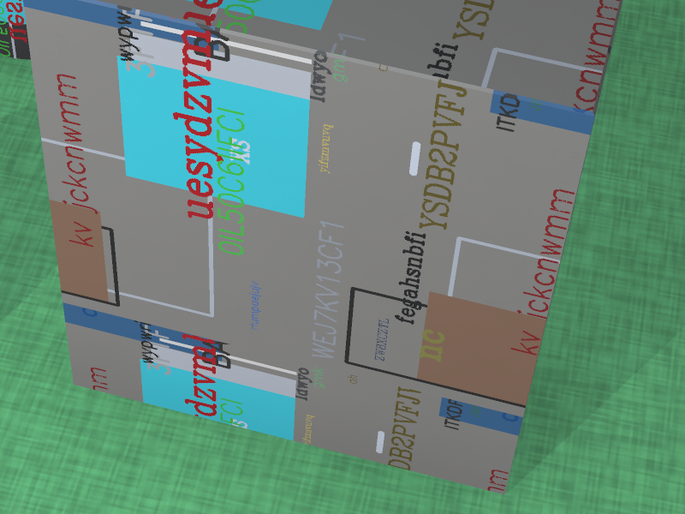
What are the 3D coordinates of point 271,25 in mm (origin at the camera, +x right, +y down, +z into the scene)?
(-20, -63, 462)

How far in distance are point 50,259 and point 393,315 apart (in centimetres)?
17.7

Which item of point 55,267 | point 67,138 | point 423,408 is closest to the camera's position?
point 67,138

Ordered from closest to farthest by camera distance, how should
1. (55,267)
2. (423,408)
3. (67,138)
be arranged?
(67,138)
(423,408)
(55,267)

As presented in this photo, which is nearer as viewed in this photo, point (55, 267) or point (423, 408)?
point (423, 408)

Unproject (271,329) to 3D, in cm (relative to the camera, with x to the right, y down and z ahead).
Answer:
(-2.3, 2.4, 55.8)

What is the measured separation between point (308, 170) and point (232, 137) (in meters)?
0.024

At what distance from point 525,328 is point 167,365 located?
137 millimetres

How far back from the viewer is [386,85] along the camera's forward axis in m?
0.458

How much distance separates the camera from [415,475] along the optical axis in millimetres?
601

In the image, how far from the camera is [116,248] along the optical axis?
1.796ft

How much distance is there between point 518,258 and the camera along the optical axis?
1.635 ft

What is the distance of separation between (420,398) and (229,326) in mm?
69

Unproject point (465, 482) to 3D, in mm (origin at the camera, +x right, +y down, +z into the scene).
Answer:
(44, 80, 597)

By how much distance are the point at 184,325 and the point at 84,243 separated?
0.150 ft

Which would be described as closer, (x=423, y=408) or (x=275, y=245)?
(x=275, y=245)

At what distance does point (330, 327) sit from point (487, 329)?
0.054m

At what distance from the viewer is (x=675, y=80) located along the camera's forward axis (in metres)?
0.733

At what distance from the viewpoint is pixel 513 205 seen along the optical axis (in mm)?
481

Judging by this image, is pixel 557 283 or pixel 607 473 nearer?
pixel 607 473

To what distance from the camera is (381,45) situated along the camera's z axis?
45.9 centimetres

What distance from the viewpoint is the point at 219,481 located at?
0.595 meters

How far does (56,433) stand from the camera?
604 mm
